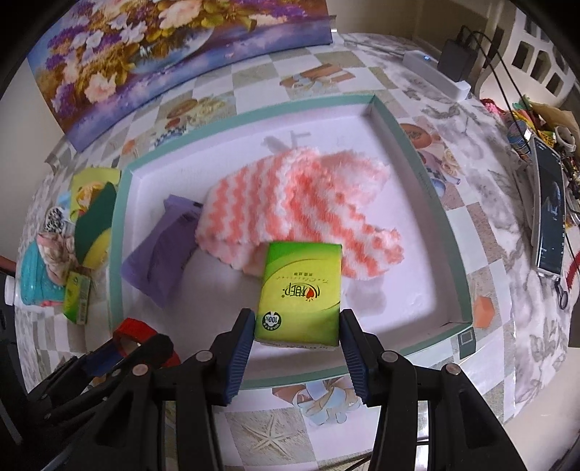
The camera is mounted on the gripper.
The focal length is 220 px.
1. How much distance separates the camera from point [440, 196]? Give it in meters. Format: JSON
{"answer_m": 0.175}
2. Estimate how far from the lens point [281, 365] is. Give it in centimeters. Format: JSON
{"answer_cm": 15.5}
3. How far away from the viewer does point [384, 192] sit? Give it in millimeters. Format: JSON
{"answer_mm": 179}
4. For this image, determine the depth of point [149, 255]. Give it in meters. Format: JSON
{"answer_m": 0.145}
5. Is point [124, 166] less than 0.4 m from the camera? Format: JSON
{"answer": true}
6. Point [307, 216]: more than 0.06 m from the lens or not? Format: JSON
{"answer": true}
